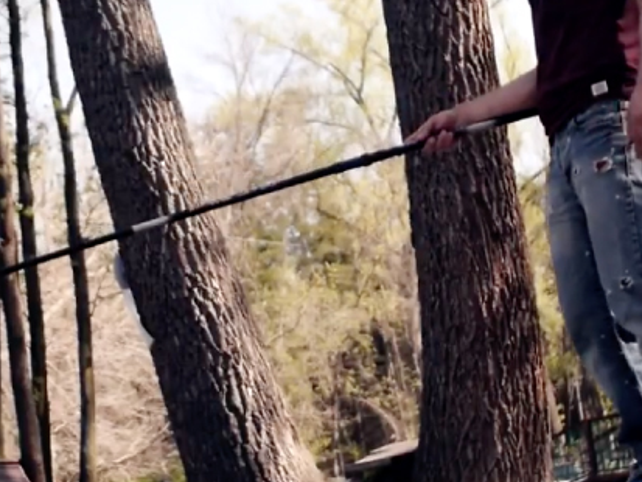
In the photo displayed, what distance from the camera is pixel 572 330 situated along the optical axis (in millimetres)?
3169

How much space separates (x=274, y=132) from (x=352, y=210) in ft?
7.91

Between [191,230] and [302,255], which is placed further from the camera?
[302,255]

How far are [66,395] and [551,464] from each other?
21416 millimetres

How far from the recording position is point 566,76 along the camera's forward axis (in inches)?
119

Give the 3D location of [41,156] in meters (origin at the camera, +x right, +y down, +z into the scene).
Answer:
(-3.69, -1.12, 18.34)

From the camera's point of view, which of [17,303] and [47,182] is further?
[47,182]

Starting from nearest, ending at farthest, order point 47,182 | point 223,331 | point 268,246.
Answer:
point 223,331 < point 47,182 < point 268,246

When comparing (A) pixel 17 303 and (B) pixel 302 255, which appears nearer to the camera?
(A) pixel 17 303

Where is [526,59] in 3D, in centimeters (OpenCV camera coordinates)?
(361, -320, 2503)

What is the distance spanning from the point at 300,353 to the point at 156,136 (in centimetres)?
2325

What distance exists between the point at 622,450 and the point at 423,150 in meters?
9.84

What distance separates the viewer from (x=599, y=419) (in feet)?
40.3

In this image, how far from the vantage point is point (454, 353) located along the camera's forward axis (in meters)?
4.94

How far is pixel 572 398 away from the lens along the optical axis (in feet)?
106

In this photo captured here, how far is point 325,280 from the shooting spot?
2867cm

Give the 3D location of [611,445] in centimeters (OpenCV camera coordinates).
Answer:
(256, 180, 1266)

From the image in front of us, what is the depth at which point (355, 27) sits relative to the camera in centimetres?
2658

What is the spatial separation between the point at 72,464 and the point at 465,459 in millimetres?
24043

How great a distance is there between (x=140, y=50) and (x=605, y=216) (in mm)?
3029

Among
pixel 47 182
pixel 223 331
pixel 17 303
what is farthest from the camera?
pixel 47 182

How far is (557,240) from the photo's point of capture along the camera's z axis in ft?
10.4

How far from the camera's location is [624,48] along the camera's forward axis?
9.65 feet
